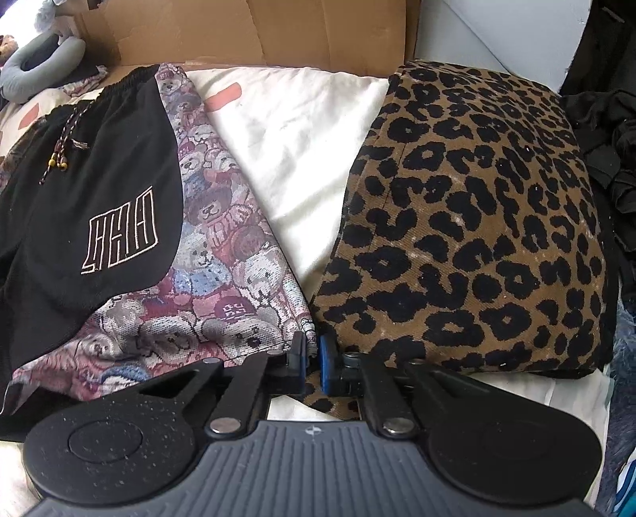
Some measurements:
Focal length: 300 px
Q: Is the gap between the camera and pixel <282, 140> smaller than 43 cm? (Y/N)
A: Y
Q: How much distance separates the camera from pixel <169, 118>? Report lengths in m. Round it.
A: around 0.29 m
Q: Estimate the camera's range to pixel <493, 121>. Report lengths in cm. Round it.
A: around 17 cm
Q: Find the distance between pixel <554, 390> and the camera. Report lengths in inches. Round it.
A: around 6 in
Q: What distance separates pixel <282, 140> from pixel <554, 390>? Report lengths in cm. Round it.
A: around 33 cm
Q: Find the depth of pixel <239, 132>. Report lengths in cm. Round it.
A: around 29 cm
